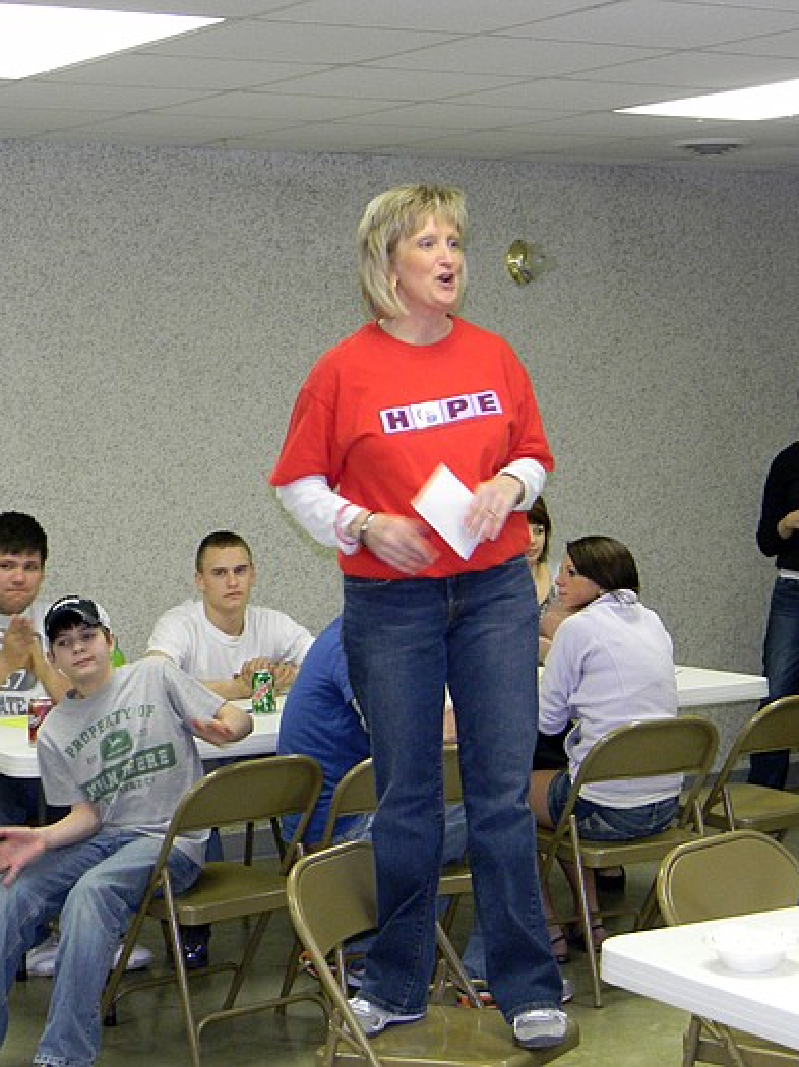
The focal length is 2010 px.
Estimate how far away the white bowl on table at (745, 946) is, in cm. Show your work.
Edges: (710, 944), (790, 949)
Actual span ≈ 11.0 cm
Apparent span = sqrt((790 - 710)^2 + (949 - 944)^2) = 80 px
Distance = focal length * actual span / apparent span = 2010 * 11.0 / 80 = 276.4 cm
